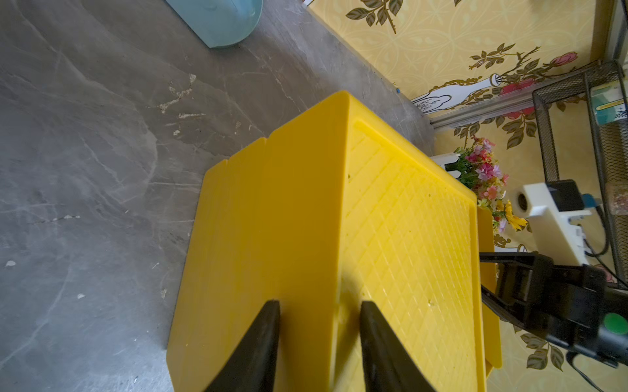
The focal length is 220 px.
Along the gripper's pointing direction, the blue dustpan at (223, 21) lies ahead of the fingertips by 28.4 cm.
In the camera picture, the vertical way to aim at the blue dustpan at (223, 21) is up.
I need to move sideways to line up with the blue dustpan at (223, 21), and the move is 11.9 cm left.
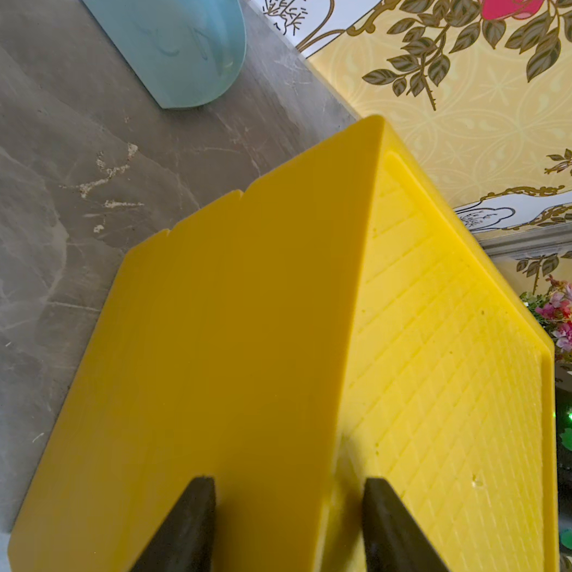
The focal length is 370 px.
Along the gripper's pointing direction, the blue dustpan at (171, 19) lies ahead of the fingertips by 31.9 cm.
In the camera picture, the vertical way to aim at the blue dustpan at (171, 19) is up.
I need to move sideways to line up with the blue dustpan at (171, 19), and the move is 9.4 cm left.
